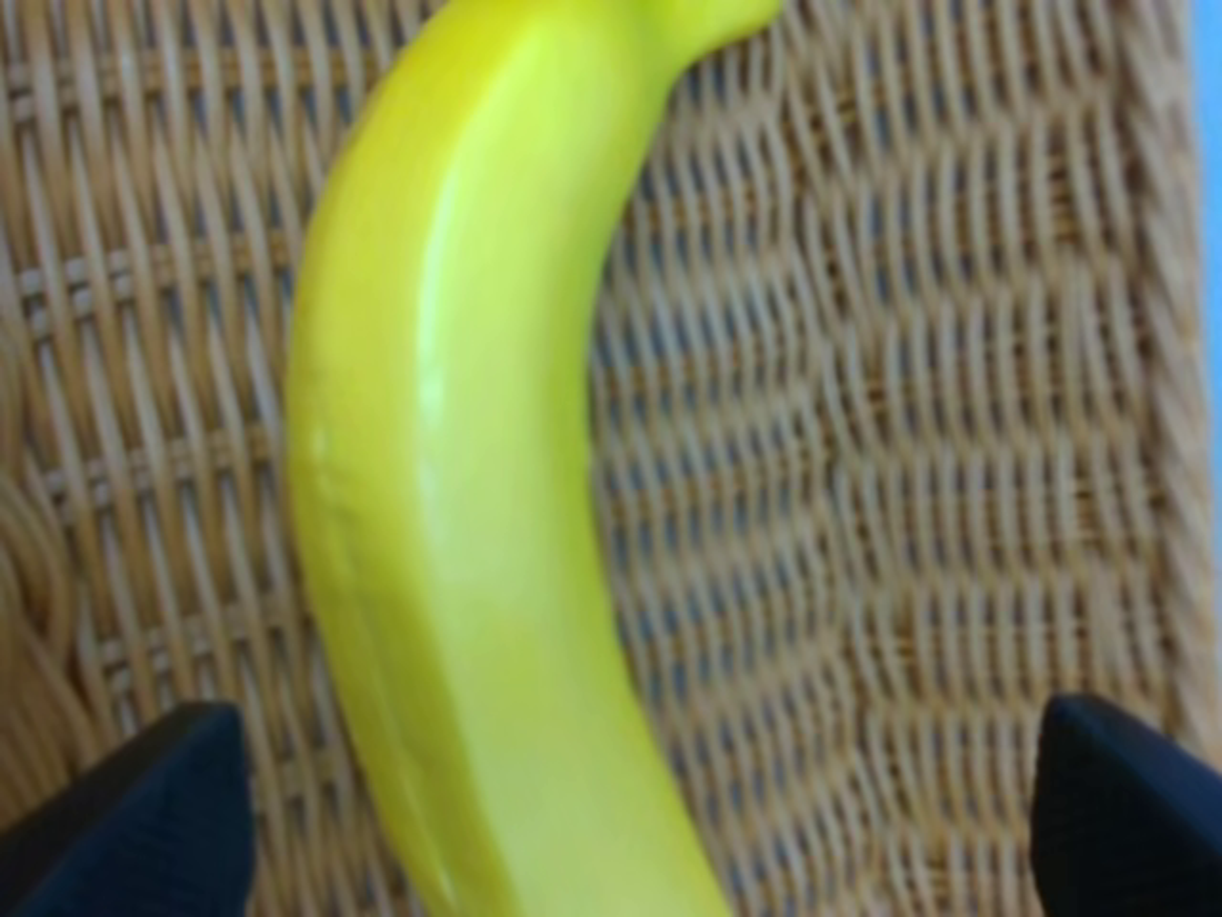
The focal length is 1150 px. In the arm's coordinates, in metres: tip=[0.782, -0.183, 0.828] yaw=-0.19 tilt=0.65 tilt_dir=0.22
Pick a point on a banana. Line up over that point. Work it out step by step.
Banana: at (482, 180)
Going straight down, the gripper lands at: (546, 701)
Offset right in the image ≈ -0.003 m
Offset up in the image ≈ 0.060 m
Image right, in the arm's axes = (cos(yaw), sin(yaw)) = (cos(-0.19), sin(-0.19)) = (0.982, -0.189)
Image up, in the arm's axes = (-sin(yaw), cos(yaw)) = (0.189, 0.982)
Move = offset right × image right + offset up × image up = -0.003 × (0.982, -0.189) + 0.060 × (0.189, 0.982) = (0.008, 0.059) m
Target = tip + move = (0.782, -0.183) + (0.008, 0.059) = (0.790, -0.124) m
Length of the move = √(0.008² + 0.059²) = 0.060 m
Already lined up (within 0.02 m)? 0.060 ≥ 0.02, so no
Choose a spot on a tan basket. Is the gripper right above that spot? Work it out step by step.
Tan basket: at (898, 371)
Going straight down, the gripper lands at: (546, 701)
Offset right in the image ≈ 0.083 m
Offset up in the image ≈ 0.034 m
Image right, in the arm's axes = (cos(yaw), sin(yaw)) = (cos(-0.19), sin(-0.19)) = (0.982, -0.189)
Image up, in the arm's axes = (-sin(yaw), cos(yaw)) = (0.189, 0.982)
Move = offset right × image right + offset up × image up = 0.083 × (0.982, -0.189) + 0.034 × (0.189, 0.982) = (0.088, 0.018) m
Target = tip + move = (0.782, -0.183) + (0.088, 0.018) = (0.870, -0.165) m
Length of the move = √(0.088² + 0.018²) = 0.090 m
Lined up (within 0.02 m)? 0.090 ≥ 0.02, so no
